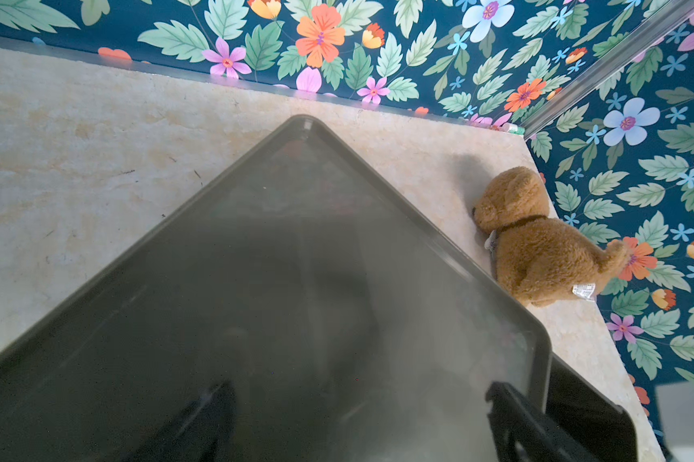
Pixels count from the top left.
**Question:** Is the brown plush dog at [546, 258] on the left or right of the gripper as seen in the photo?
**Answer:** right

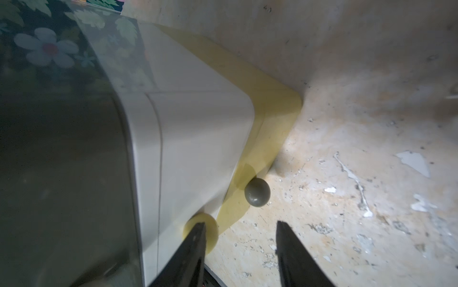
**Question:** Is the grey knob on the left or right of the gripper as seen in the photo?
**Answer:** right

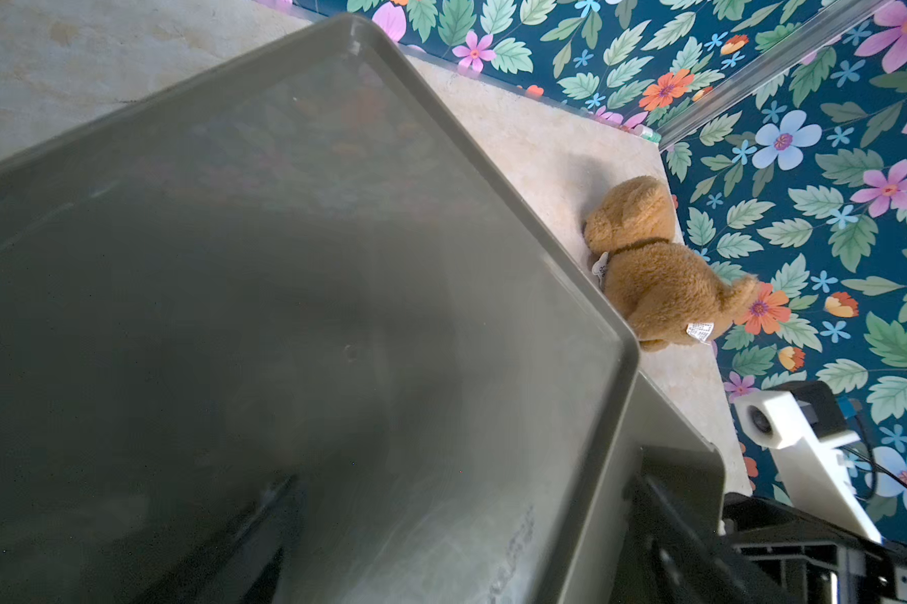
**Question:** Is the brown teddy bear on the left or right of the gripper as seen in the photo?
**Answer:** right

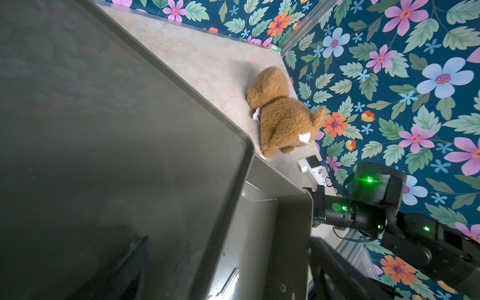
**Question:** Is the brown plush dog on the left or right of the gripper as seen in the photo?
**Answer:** right

